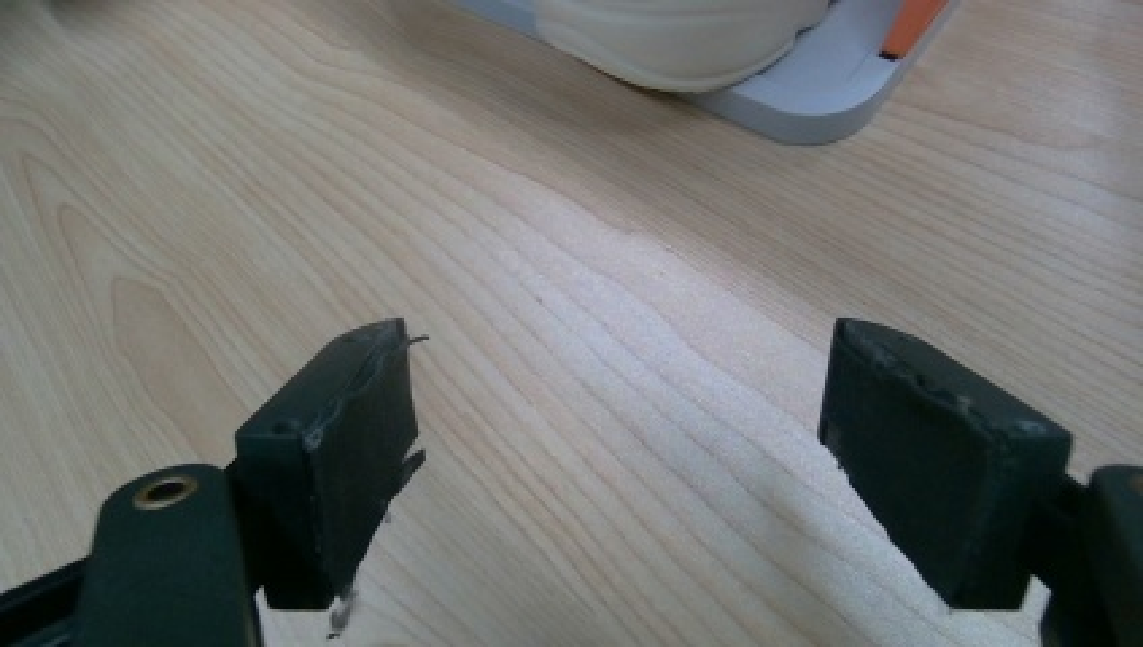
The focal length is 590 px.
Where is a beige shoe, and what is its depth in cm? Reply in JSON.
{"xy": [680, 47], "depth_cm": 16.0}
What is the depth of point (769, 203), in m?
0.172
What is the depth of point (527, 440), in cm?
15.9
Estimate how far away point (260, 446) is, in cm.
6.4
